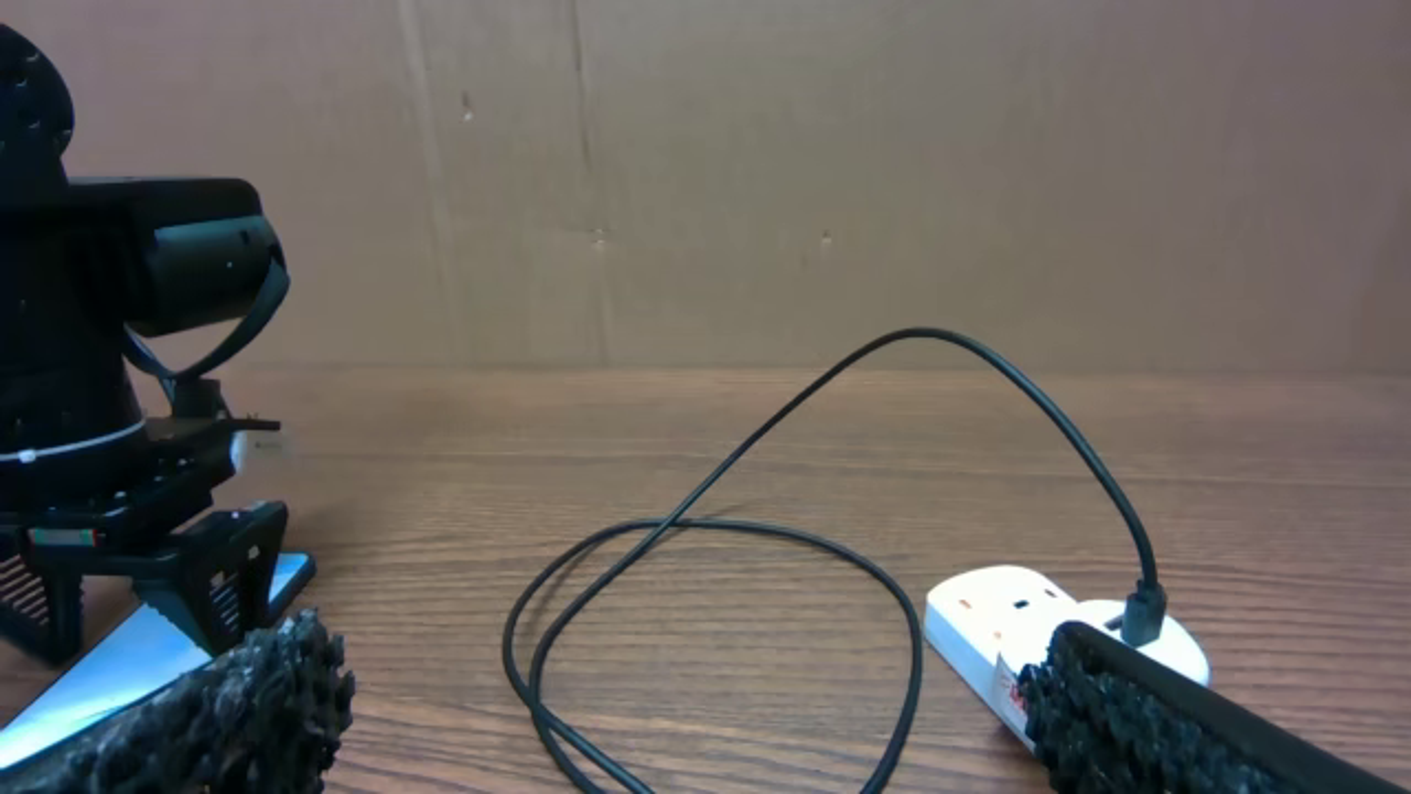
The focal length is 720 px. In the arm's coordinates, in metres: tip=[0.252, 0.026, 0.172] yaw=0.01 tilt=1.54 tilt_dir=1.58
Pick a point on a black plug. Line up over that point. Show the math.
Black plug: at (1143, 616)
Where the gripper would land: below the picture
Gap right in the picture ≈ 0.151 m
Gap up in the picture ≈ 0.121 m
Picture right, in the arm's axes = (cos(yaw), sin(yaw)) = (cos(0.01), sin(0.01)) = (1.000, 0.010)
Picture up, in the arm's axes = (-sin(yaw), cos(yaw)) = (-0.010, 1.000)
Move = gap right × picture right + gap up × picture up = 0.151 × (1.000, 0.010) + 0.121 × (-0.010, 1.000) = (0.150, 0.123) m
Target = tip + move = (0.252, 0.026) + (0.150, 0.123) = (0.402, 0.149) m
Length of the move = √(0.150² + 0.123²) = 0.194 m
Lined up before the move (within 0.02 m)? 0.194 ≥ 0.02, so no
